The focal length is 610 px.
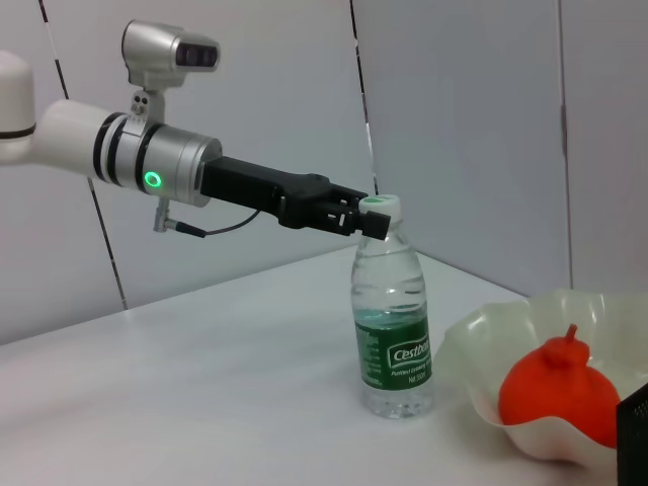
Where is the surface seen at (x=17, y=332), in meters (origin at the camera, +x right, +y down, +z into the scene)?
(-0.407, 0.115, 0.805)

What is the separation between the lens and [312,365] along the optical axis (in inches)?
23.87

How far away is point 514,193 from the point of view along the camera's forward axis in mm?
660

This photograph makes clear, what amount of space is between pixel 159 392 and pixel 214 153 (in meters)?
0.261

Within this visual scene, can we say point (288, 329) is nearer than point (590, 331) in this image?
No

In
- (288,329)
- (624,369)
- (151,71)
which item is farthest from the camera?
(288,329)

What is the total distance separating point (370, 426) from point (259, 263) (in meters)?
0.458

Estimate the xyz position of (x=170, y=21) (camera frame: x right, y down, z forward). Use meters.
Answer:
(-0.202, -0.282, 0.781)

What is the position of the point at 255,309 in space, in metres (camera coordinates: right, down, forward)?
(-0.095, 0.081, 0.769)

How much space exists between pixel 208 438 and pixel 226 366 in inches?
5.02

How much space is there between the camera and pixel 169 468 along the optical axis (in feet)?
1.577

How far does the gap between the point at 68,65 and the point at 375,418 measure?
0.567 m

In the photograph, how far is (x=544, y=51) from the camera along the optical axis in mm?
569

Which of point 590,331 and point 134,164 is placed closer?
point 134,164

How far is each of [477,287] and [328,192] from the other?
0.339m

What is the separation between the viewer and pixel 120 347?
2.358 ft

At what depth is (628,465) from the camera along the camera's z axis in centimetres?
29.6

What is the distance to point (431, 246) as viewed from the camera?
847mm

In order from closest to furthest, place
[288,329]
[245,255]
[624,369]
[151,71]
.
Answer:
[151,71]
[624,369]
[288,329]
[245,255]

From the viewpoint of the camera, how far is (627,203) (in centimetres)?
52.9

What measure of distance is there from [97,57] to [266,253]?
0.345 metres

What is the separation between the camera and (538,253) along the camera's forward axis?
0.651 metres

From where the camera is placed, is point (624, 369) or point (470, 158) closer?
point (624, 369)
